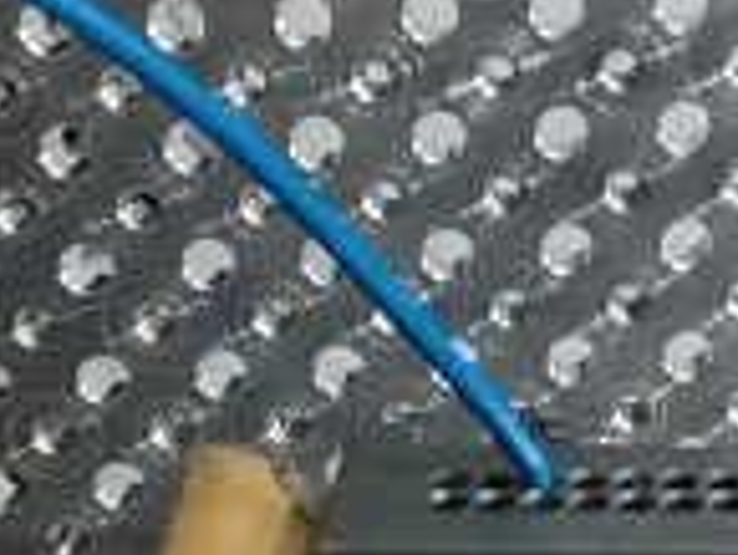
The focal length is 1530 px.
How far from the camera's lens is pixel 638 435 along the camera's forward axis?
267 mm

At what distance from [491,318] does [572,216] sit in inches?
0.90

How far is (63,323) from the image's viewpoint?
269 mm

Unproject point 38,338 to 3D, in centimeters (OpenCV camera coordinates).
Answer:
(-5.5, 1.0, 27.0)

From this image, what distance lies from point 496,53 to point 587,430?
2.71 inches

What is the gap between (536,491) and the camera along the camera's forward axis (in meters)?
0.12

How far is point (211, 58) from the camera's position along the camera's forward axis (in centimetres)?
25.1

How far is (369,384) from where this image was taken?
10.47 inches

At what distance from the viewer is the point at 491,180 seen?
252 millimetres

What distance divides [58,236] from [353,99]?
0.06 meters

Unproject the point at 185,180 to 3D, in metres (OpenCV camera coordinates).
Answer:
(-0.030, -0.016, 0.258)

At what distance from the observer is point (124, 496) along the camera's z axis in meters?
0.28

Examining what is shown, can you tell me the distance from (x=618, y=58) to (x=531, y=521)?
0.475ft

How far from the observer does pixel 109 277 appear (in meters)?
0.27

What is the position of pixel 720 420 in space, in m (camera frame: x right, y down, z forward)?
(0.061, 0.025, 0.264)

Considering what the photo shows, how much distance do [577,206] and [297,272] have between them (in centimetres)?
4.8

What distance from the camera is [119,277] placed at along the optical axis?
265 mm
